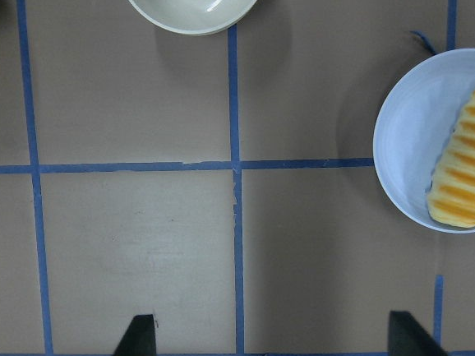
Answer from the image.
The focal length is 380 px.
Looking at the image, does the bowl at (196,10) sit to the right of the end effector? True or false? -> false
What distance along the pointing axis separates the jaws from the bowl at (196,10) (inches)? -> Still 11.3 in.
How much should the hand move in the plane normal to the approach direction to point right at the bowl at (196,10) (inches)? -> It's 2.4 in to the left and 8.6 in up.
